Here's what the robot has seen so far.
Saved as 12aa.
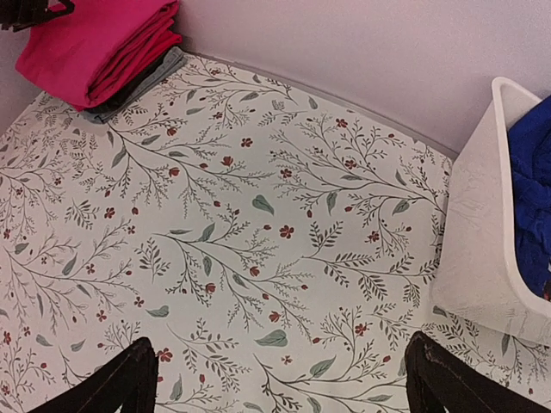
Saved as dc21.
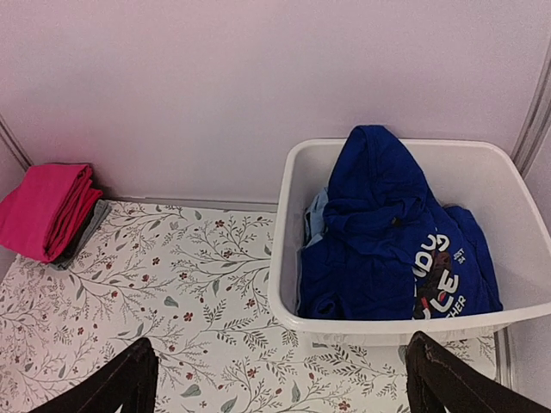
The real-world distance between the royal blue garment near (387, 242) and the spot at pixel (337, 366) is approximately 7.5 inches.
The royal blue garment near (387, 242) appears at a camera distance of 15.4 inches.
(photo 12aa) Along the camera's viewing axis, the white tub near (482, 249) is 8.2 inches out.
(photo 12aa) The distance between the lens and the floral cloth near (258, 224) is 13.8 inches.
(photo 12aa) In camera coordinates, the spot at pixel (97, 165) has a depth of 15.1 inches.
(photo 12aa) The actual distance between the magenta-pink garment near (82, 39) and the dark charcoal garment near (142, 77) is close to 5.3 inches.
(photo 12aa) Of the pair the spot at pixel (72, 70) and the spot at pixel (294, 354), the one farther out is the spot at pixel (72, 70).
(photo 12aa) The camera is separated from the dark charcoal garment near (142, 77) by 17.1 inches.
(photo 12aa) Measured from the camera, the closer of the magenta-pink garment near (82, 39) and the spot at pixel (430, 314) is the spot at pixel (430, 314).
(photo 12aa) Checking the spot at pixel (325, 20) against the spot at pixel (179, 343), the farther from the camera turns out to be the spot at pixel (325, 20).
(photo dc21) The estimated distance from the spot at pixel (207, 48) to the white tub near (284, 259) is 12.0 inches.
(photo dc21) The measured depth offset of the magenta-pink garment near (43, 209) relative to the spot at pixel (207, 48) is 5.7 inches.
